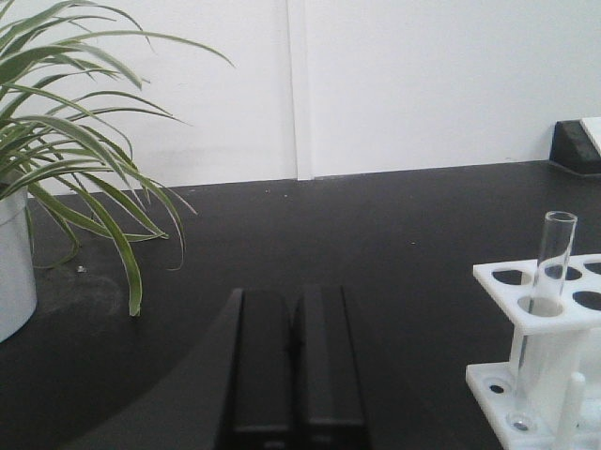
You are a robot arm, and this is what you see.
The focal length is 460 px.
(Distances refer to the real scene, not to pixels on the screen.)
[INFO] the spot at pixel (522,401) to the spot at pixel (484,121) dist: 58.5 centimeters
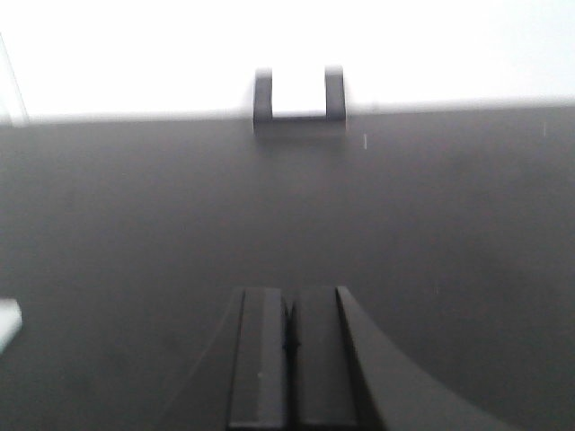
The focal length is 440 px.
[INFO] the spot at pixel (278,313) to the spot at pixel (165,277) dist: 31.0 centimeters
